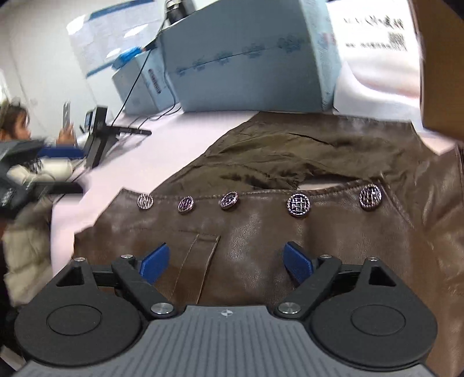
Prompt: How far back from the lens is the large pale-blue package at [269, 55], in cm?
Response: 35.0 cm

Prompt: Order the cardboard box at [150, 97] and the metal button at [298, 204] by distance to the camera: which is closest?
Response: The metal button

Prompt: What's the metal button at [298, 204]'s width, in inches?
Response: 0.8 in

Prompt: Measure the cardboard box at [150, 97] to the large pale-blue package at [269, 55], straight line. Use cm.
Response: 63.4 cm

